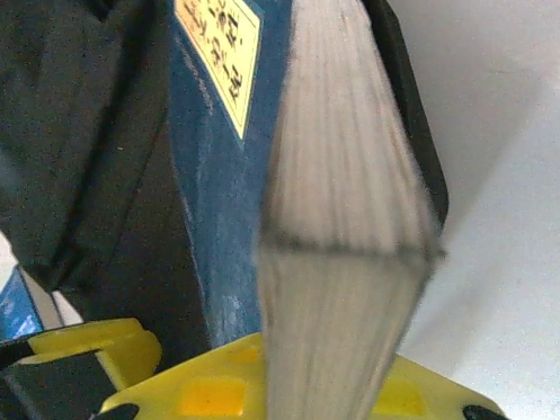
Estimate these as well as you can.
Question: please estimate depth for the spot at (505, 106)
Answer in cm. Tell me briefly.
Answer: The camera is separated from the spot at (505, 106) by 15.4 cm.

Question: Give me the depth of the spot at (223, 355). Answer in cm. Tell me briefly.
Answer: Measured from the camera, the spot at (223, 355) is 8.1 cm away.

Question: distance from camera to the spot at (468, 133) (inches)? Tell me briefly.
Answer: Along the camera's viewing axis, the spot at (468, 133) is 6.4 in out.

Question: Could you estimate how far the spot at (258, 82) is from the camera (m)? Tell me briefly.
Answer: Along the camera's viewing axis, the spot at (258, 82) is 0.088 m out.

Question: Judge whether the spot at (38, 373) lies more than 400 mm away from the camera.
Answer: No

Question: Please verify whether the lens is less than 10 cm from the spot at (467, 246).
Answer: No

